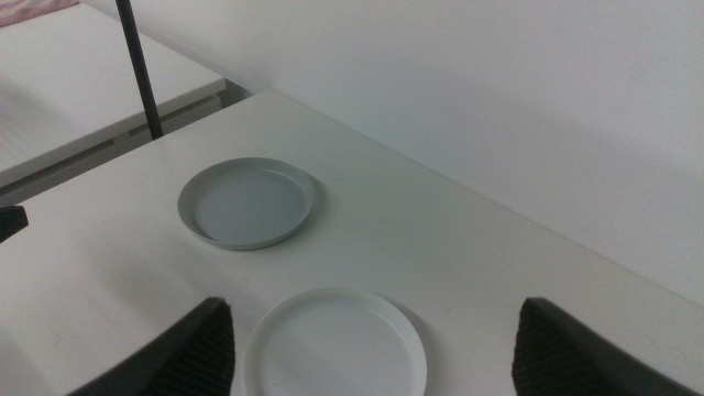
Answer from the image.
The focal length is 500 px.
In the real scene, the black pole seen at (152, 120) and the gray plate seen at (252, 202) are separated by 10.6 inches, point to point.
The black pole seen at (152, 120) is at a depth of 32.7 inches.
